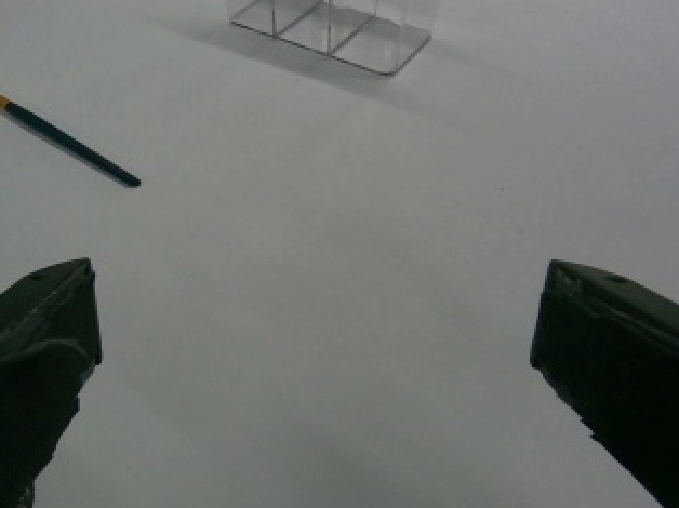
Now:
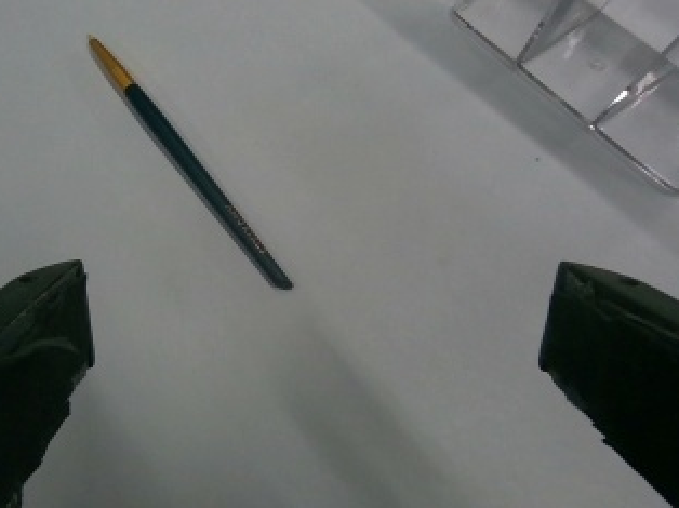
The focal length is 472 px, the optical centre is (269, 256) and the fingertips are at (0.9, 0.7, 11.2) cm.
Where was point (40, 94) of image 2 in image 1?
out of view
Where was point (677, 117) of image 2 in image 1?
[381, 40]
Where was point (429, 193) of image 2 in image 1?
[230, 114]
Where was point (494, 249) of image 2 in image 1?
[277, 131]
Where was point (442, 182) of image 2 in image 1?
[238, 107]
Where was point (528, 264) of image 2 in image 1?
[300, 134]
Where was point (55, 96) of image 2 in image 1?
out of view
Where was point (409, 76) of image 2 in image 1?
[207, 60]
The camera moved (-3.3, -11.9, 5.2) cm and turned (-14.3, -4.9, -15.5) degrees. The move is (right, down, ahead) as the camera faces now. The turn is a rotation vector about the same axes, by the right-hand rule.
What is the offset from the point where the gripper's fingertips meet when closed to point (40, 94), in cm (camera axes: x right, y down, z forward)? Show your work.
Match in image 1: out of view, so can't triangulate
Depth by eye ~ 20.5 cm
Right of the camera = (x - centre x) * depth / focal length = (40 - 269) * 20.5 / 472 = -9.9 cm
Down from the camera = (y - centre y) * depth / focal length = (94 - 256) * 20.5 / 472 = -7.0 cm
From the fingertips = (right, down, depth) - fingertips = (-9.9, -7.0, 20.5) - (0.9, 0.7, 11.2) = (-10.8, -7.7, 9.3) cm
Between the fingers? no
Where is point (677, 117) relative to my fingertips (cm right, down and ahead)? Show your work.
Match in image 1: (381, 40)
Lens distortion: small
Corrected for the turn = (381, 40) rotated by (14.3, 4.9, 15.5) degrees = (529, -79)
Parallax in y = -79 - 117 = -196 px
Pixels from centre = -79 - 256 = -335 px
Depth = (focal length * move down - pixels from centre * move ahead) / parallax = (472 * (-11.9) - (-335) * 5.2) / (-196) = (-5616.8 - (-1742)) / (-196) = -3874.8 / (-196) = 19.8 cm
Right of the camera ~ 17.3 cm
Down from the camera ~ -5.9 cm
From the fingertips = (right, down, depth) - fingertips = (17.3, -5.9, 19.8) - (0.9, 0.7, 11.2) = (16.4, -6.6, 8.6) cm
Between the fingers? no
